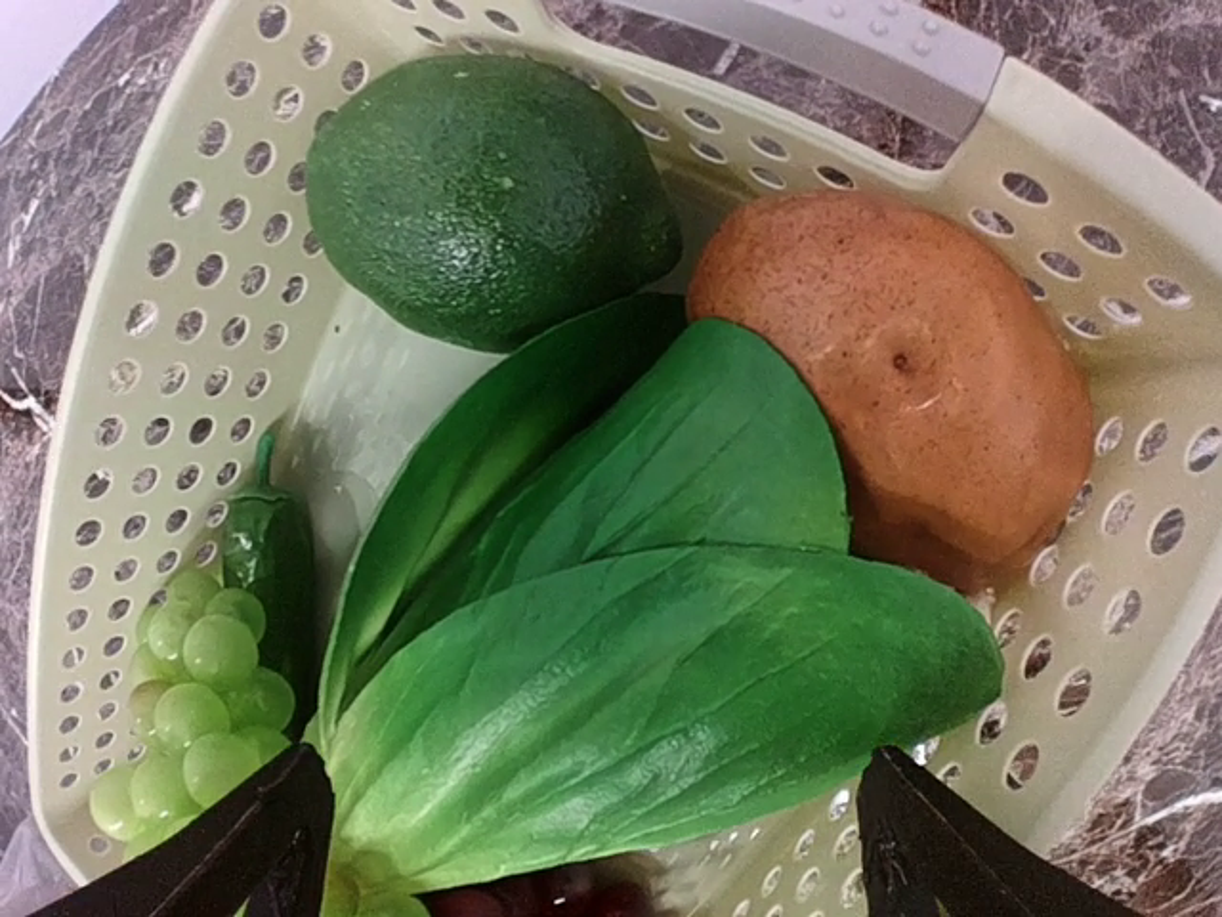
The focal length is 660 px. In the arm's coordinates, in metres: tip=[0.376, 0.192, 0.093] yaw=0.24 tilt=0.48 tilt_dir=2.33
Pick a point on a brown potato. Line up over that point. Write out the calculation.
Brown potato: at (948, 386)
Spot straight below the gripper: (610, 764)
Offset right in the picture ≈ 0.053 m
Offset up in the picture ≈ 0.062 m
Picture right, in the arm's axes = (cos(yaw), sin(yaw)) = (cos(0.24), sin(0.24)) = (0.971, 0.238)
Picture up, in the arm's axes = (-sin(yaw), cos(yaw)) = (-0.238, 0.971)
Move = offset right × picture right + offset up × picture up = 0.053 × (0.971, 0.238) + 0.062 × (-0.238, 0.971) = (0.037, 0.073) m
Goal = tip + move = (0.376, 0.192) + (0.037, 0.073) = (0.413, 0.265) m
Length of the move = √(0.037² + 0.073²) = 0.082 m
Lined up before moving (within 0.02 m)? 0.082 ≥ 0.02, so no
